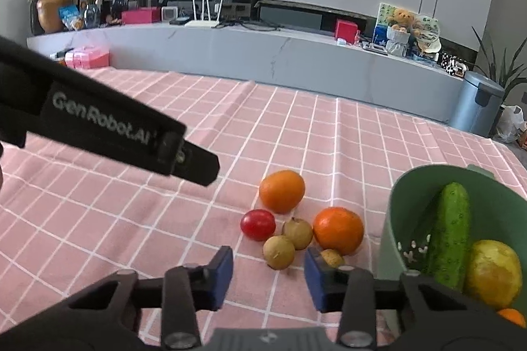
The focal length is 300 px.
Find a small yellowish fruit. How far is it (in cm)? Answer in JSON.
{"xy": [297, 229], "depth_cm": 24.7}
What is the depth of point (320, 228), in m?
0.244
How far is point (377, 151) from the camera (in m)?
0.408
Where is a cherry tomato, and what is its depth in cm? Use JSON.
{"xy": [257, 224], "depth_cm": 25.3}
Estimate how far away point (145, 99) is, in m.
0.474
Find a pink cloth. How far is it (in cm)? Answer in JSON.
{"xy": [72, 216], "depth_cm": 25.2}
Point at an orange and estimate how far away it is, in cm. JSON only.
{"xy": [337, 226], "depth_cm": 23.7}
